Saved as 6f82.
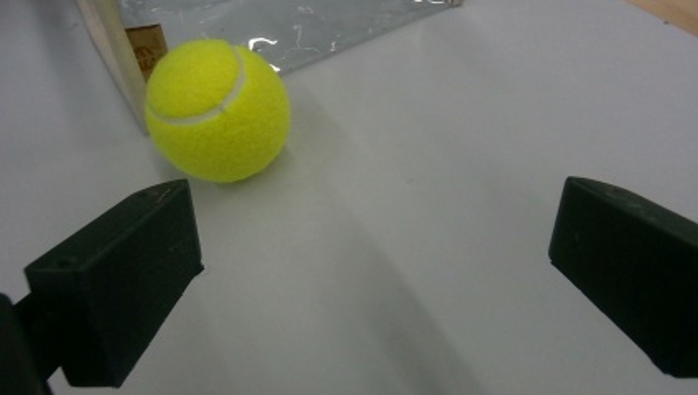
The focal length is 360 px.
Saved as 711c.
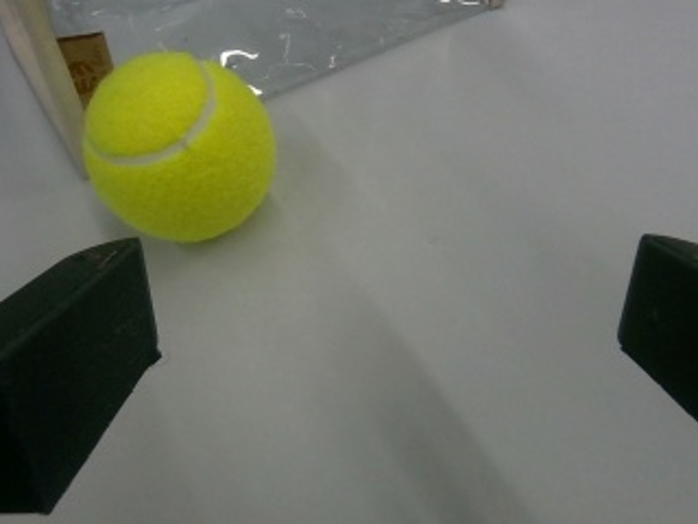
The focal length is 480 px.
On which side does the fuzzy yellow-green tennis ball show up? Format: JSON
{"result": "left"}

